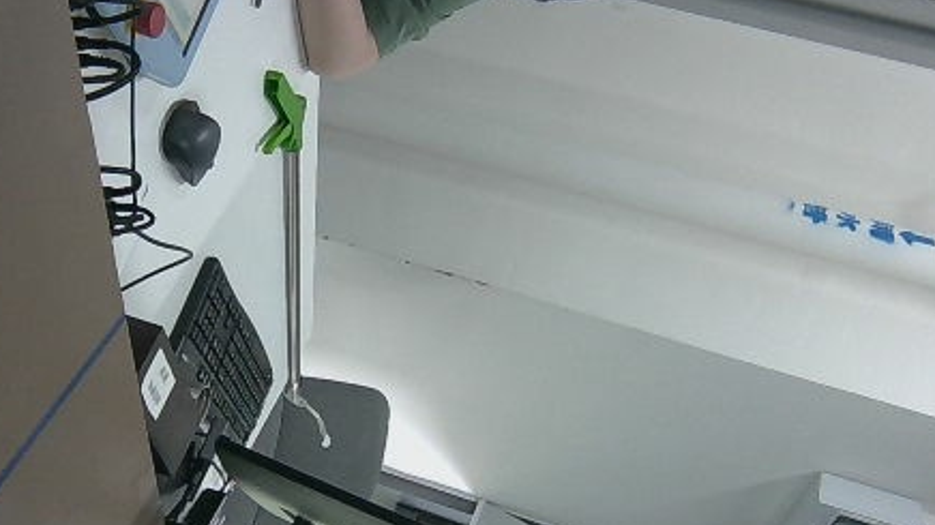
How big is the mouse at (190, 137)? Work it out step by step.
True span ≈ 6.1 cm
Edges: (170, 161), (210, 116)
Span in the image = √((210 − 170)² + (161 − 116)²) = 60 px
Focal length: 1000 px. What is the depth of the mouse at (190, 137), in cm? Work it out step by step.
Depth = focal length × true span / span in the image = 1000 × 6.1 / 60 = 101.7 cm
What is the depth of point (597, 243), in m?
2.471
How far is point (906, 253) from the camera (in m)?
2.286
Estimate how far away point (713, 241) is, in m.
2.490
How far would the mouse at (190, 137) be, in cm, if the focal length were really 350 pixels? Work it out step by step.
Depth = focal length × true span / span in the image = 350 × 6.1 / 60 = 35.6 cm
